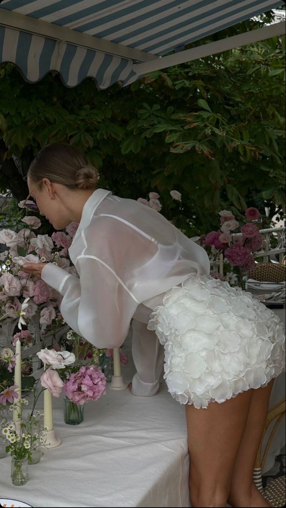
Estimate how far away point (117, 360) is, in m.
1.89
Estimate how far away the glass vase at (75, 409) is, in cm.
156.4
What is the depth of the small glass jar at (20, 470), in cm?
122.4
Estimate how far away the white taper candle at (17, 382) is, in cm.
144.7
